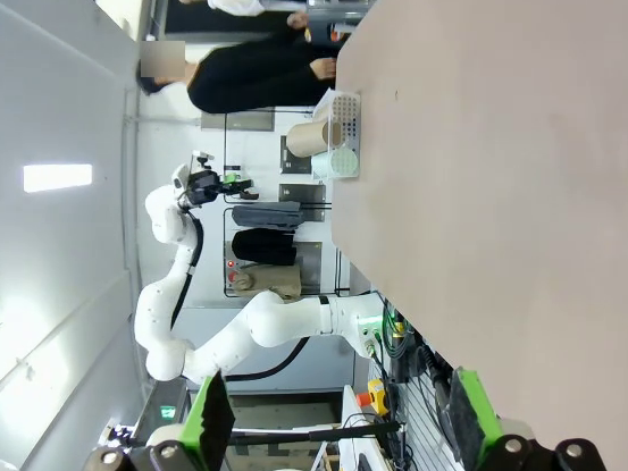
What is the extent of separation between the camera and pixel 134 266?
387.4 centimetres

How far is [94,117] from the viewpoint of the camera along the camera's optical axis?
2897mm

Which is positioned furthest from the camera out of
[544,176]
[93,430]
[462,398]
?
[93,430]

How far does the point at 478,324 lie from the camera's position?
0.402 m

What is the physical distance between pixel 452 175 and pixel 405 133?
0.599 ft

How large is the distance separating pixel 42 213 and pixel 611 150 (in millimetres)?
2750

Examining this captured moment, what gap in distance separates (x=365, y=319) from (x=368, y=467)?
1.443 ft

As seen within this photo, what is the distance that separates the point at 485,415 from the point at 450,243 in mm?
387

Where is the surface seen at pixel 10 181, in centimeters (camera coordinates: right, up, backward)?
(-165.9, 31.7, -181.5)

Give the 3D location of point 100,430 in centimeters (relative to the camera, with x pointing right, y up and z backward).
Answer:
(-177.6, -157.0, -280.7)

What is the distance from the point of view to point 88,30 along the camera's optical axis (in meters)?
2.495

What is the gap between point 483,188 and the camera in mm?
399

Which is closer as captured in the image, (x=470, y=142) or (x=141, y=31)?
(x=470, y=142)

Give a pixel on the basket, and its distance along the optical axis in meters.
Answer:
(350, 116), 0.911 meters

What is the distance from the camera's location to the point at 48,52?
2.027 metres

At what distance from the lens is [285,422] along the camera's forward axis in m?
4.866

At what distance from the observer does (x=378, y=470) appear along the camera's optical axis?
0.976m
